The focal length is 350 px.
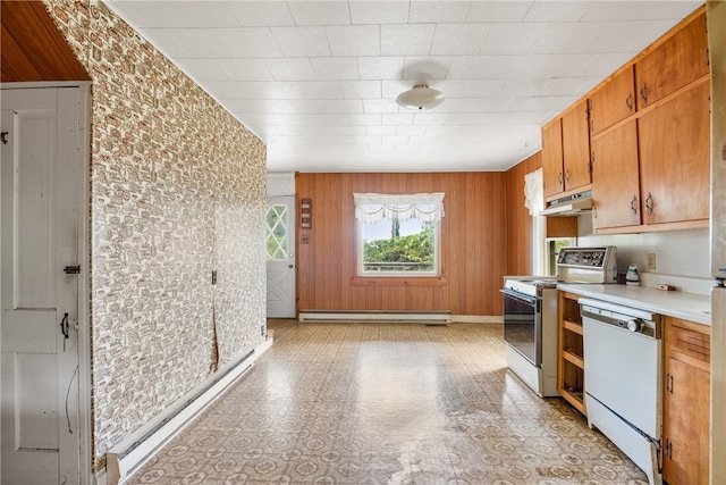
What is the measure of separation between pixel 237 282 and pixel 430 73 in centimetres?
247

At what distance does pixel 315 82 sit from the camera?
2.55 m

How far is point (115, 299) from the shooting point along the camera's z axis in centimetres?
179

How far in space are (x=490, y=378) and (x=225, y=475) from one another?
234 cm

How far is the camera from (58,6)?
58.5 inches

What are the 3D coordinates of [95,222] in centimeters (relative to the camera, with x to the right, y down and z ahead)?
(-129, -10, 168)

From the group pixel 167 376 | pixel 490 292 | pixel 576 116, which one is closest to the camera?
pixel 167 376

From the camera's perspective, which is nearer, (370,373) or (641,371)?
(641,371)

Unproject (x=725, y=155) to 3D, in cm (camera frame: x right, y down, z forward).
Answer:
(115, -28, 111)

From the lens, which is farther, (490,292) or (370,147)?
(490,292)

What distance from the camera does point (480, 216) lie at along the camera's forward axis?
18.5ft

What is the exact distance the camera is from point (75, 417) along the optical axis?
1673 millimetres

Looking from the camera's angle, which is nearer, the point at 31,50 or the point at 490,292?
the point at 31,50

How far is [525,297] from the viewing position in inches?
117

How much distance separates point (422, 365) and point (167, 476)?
7.91 feet

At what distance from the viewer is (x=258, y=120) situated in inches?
134

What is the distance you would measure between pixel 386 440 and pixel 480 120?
2.86 metres

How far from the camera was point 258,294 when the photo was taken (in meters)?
3.87

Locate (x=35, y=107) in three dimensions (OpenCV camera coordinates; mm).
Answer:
(-1587, -655, 1685)

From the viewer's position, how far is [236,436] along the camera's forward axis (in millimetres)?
2229

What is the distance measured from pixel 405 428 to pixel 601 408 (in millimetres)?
1229

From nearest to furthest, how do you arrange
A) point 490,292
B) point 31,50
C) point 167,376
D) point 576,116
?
point 31,50
point 167,376
point 576,116
point 490,292

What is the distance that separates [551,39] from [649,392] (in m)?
2.00
